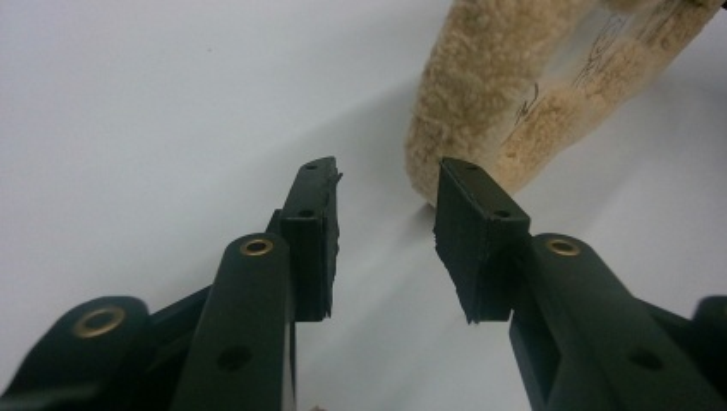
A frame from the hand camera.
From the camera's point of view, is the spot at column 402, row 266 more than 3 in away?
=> Yes
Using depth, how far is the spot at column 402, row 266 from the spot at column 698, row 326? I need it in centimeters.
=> 11 cm
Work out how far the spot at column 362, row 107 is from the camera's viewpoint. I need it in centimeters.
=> 22 cm
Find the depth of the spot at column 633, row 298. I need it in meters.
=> 0.06 m
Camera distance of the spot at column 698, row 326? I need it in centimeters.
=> 6 cm
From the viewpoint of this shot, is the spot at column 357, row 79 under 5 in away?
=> No
